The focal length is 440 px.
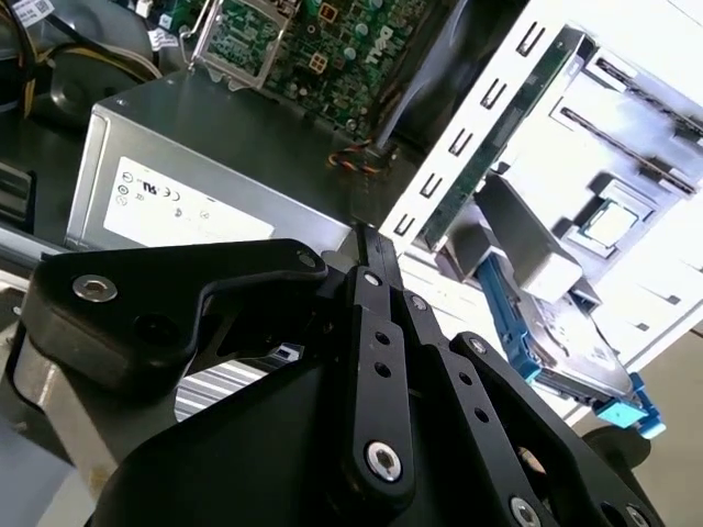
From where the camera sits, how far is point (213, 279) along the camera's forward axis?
87 millimetres

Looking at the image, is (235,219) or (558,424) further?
(235,219)

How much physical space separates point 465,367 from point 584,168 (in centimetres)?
32.2

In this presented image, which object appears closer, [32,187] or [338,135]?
[32,187]

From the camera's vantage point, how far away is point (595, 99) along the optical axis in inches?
12.77

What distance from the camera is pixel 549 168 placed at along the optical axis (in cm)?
35.4

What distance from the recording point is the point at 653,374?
1.62 metres

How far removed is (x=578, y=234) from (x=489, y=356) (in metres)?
0.31

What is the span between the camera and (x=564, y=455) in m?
0.09

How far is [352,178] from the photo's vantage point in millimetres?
278

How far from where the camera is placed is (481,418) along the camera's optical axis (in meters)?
0.08

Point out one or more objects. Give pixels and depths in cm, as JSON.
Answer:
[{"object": "ram", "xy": [500, 136], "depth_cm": 27.8}]

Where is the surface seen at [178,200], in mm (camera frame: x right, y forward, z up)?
(-85, 213, 31)

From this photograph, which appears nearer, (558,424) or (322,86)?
(558,424)

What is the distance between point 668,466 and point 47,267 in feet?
8.32

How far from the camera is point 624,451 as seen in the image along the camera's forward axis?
186.8 cm

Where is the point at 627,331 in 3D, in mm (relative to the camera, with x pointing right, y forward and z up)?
(292, 453, -72)

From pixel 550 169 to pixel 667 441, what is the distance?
2.08m
